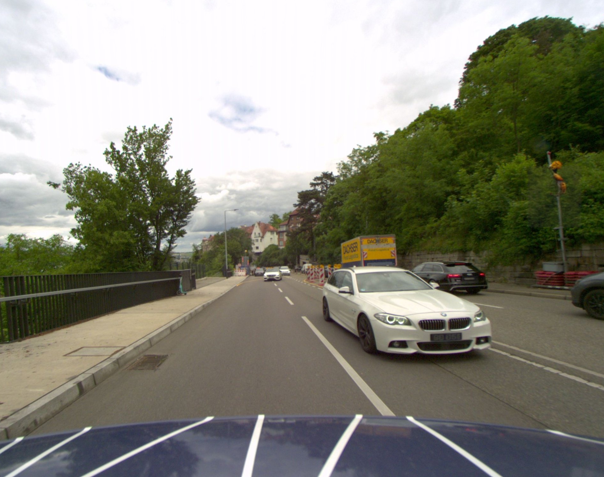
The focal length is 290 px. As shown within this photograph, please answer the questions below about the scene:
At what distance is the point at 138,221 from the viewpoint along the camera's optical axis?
1437 centimetres

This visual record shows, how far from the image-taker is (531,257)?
47.6ft

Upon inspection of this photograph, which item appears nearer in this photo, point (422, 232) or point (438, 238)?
point (438, 238)

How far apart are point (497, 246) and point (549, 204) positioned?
489cm

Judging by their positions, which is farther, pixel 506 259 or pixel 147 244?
pixel 506 259

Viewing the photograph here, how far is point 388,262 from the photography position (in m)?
21.9

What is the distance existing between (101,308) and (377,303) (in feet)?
26.1

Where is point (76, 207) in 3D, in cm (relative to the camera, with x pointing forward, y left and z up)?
(1079, 922, 130)

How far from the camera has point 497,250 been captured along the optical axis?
1638cm

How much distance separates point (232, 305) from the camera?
488 inches

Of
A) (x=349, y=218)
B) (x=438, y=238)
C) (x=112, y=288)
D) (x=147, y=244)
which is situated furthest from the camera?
(x=349, y=218)

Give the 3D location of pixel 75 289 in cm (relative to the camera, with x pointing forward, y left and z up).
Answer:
(681, 606, -134)

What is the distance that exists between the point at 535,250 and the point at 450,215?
25.3 ft

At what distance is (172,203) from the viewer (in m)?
13.8

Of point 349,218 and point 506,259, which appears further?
point 349,218

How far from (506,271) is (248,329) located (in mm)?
13983

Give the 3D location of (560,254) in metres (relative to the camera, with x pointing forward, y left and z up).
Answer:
(13.08, -10.06, -0.74)

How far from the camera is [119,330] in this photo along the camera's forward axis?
6443 mm

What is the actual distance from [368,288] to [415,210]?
59.8 ft

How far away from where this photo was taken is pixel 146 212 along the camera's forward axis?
1321cm

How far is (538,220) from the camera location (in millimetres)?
13627

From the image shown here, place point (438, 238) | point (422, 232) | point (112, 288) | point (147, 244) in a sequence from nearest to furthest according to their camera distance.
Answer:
point (112, 288) → point (147, 244) → point (438, 238) → point (422, 232)

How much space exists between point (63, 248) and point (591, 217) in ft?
128
